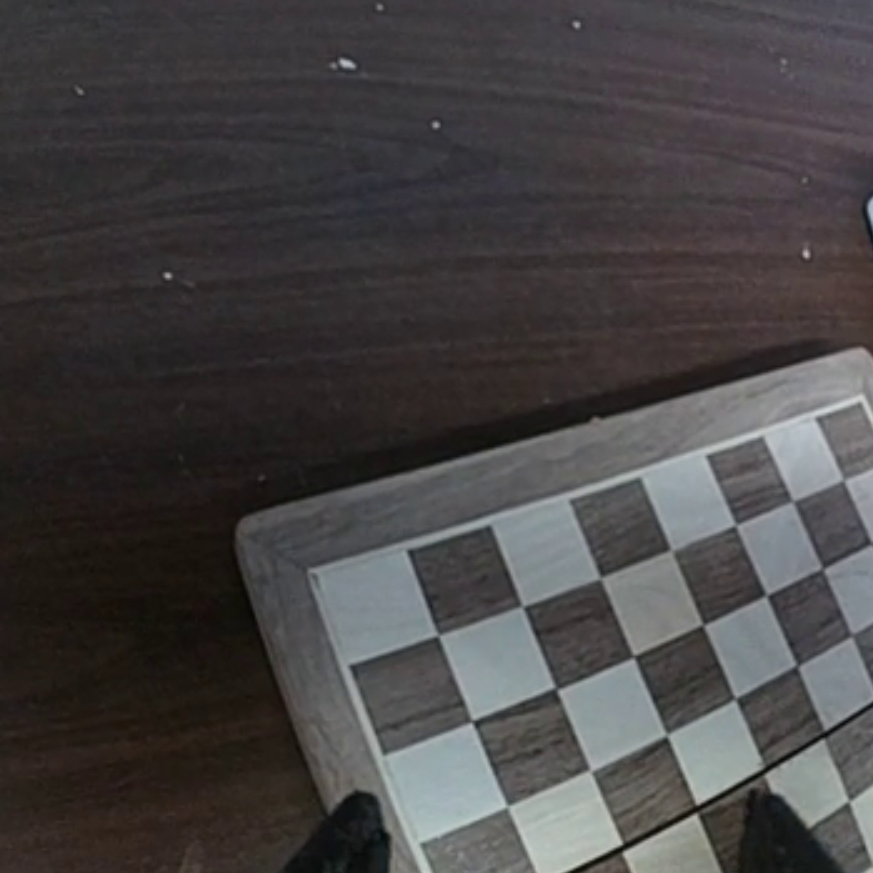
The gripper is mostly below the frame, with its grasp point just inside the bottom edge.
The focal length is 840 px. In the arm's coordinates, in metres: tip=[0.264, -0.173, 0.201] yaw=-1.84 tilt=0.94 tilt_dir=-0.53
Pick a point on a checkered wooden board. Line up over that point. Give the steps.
Checkered wooden board: pixel (576, 664)
Going straight down, the gripper lands at: (371, 802)
Offset right in the image ≈ 0.062 m
Offset up in the image ≈ 0.049 m
Image right, in the arm's axes = (cos(yaw), sin(yaw)) = (cos(-1.84), sin(-1.84)) = (-0.266, -0.964)
Image up, in the arm's axes = (-sin(yaw), cos(yaw)) = (0.964, -0.266)
Move = offset right × image right + offset up × image up = 0.062 × (-0.266, -0.964) + 0.049 × (0.964, -0.266) = (0.031, -0.073) m
Target = tip + move = (0.264, -0.173) + (0.031, -0.073) = (0.295, -0.246) m
Distance to move = √(0.031² + (-0.073)²) = 0.079 m
Lined up to begin with (within 0.02 m)? 0.079 ≥ 0.02, so no
